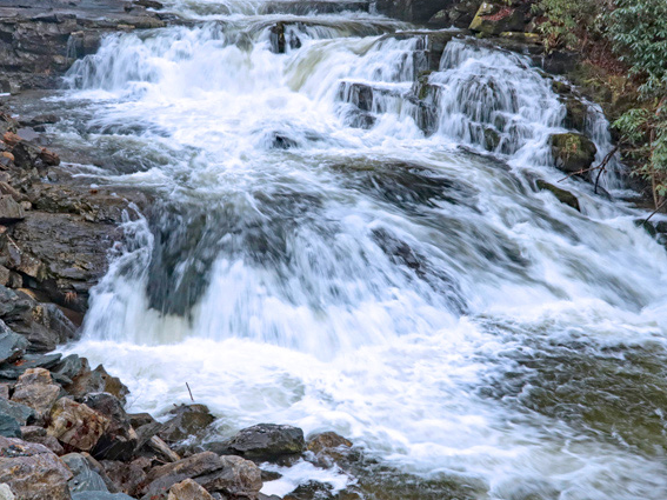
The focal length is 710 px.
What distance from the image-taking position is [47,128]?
1215 cm

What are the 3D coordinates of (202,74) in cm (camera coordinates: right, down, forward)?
(-268, -362, 1510)

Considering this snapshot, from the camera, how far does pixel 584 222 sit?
10.6 meters

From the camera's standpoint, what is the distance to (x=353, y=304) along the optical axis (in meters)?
8.42

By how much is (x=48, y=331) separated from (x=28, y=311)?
0.32 m

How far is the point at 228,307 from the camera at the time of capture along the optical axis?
26.9 ft

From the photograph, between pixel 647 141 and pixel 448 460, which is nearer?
pixel 448 460

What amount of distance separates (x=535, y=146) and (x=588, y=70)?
2220 millimetres

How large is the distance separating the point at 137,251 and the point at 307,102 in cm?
631

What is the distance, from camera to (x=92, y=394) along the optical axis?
5.77 meters

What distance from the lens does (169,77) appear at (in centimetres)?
1508

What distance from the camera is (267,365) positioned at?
7.47m

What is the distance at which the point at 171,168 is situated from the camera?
10.8m

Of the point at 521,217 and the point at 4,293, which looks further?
the point at 521,217

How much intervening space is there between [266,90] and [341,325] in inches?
312

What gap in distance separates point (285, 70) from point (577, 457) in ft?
35.9

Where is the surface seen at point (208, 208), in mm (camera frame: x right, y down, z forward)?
(-1634, -540, 9582)

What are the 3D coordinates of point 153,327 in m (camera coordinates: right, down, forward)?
(-1.97, 0.86, 8.01)

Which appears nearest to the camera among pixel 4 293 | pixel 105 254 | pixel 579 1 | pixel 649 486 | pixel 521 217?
pixel 649 486

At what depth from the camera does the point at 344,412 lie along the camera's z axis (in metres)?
6.55

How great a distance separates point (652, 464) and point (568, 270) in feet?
13.2

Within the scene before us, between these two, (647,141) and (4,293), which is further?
(647,141)

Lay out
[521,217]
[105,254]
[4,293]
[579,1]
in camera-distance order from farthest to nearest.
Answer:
1. [579,1]
2. [521,217]
3. [105,254]
4. [4,293]
